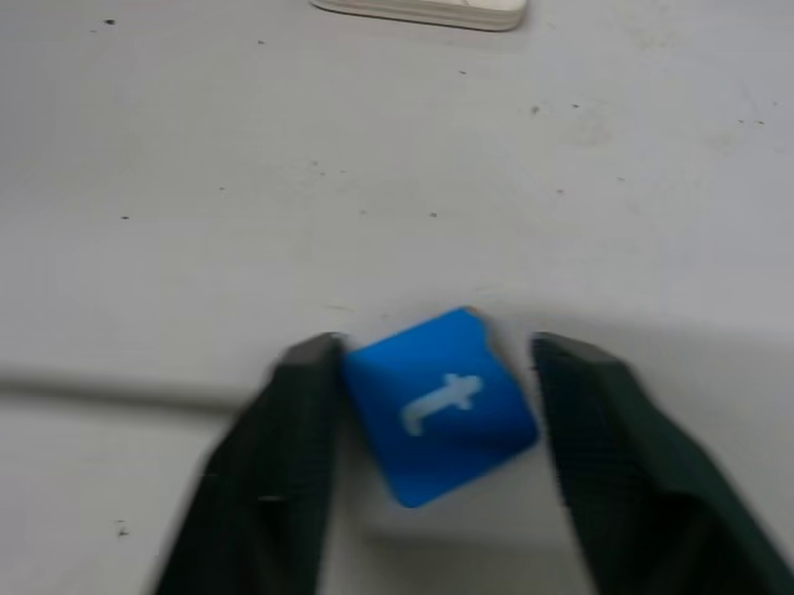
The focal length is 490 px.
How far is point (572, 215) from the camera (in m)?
0.11
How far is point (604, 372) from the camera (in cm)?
8.1
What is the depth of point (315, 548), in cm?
7.8
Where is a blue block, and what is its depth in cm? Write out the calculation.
Pixel: (444, 414)
Opposite edges: (404, 331), (474, 477)
Size in the image = √((474 − 404)² + (477 − 331)²) = 162 px
Real size ≈ 2.9 cm
Depth = focal length × real size / size in the image = 490 × 2.9 / 162 = 8.8 cm
